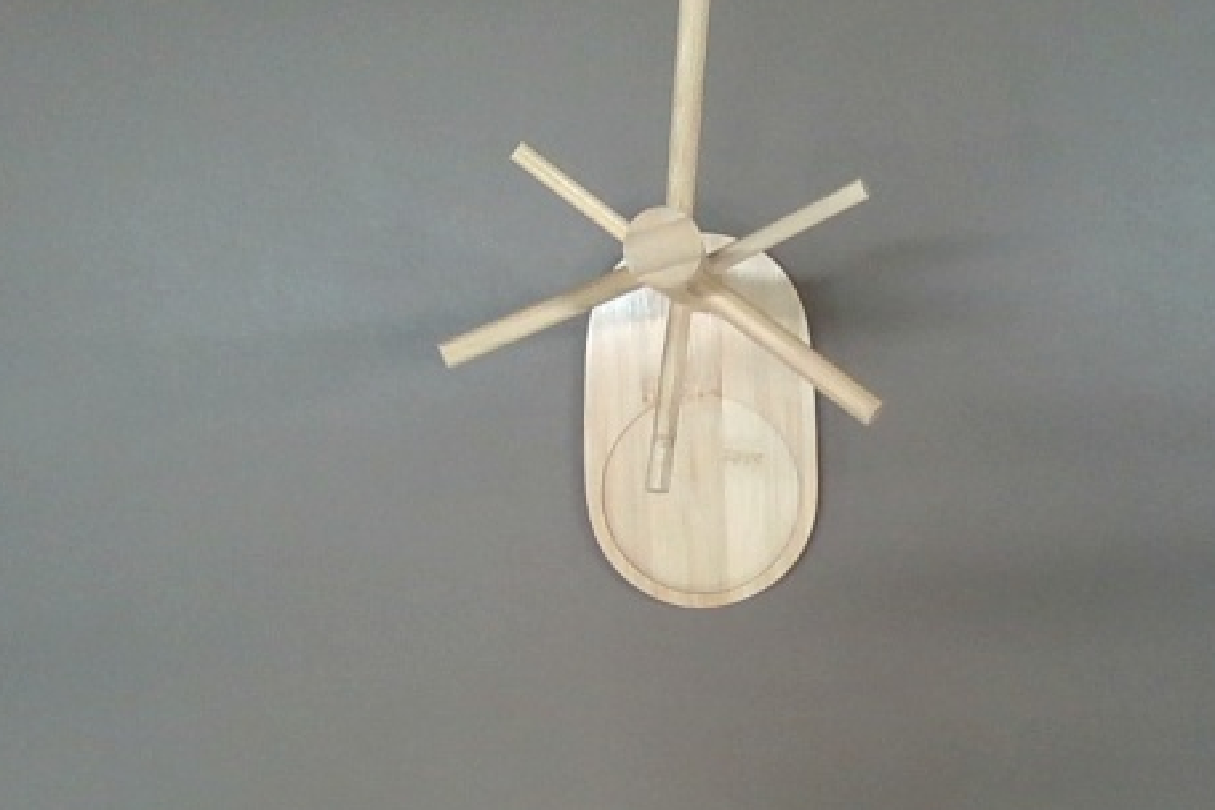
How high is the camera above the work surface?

24.1in.

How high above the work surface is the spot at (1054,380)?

0.0in.

